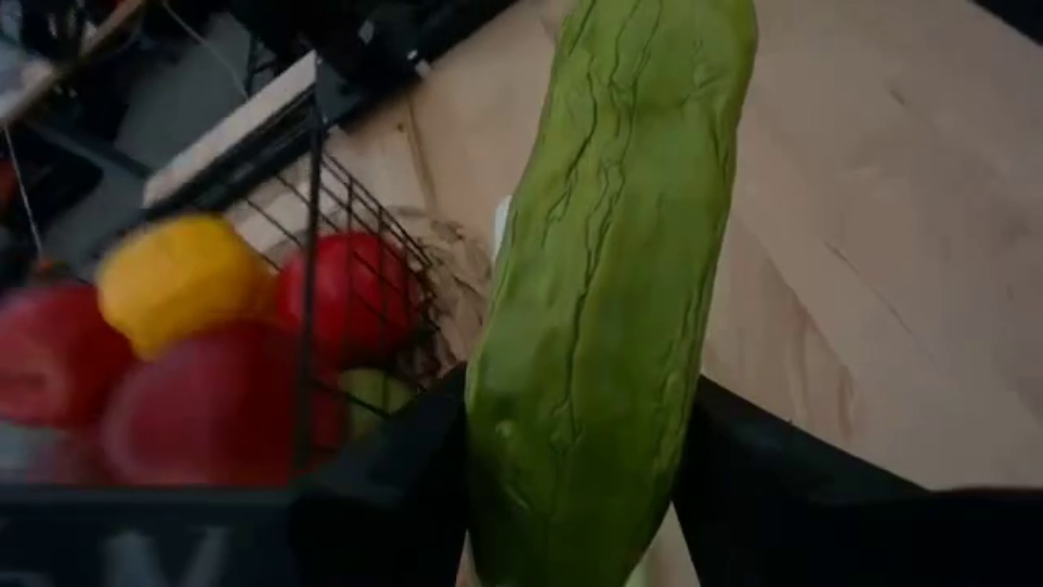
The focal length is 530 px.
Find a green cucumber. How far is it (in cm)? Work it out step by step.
Location: (611, 279)
Edges: (495, 270), (708, 310)
Size in pixels = √((708 - 495)² + (310 - 270)²) = 217 px
True size ≈ 3.4 cm
Depth = focal length · true size / size in pixels = 530 · 3.4 / 217 = 8.3 cm
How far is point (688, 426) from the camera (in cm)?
8.4
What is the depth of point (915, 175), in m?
0.254
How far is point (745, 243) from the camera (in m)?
0.279
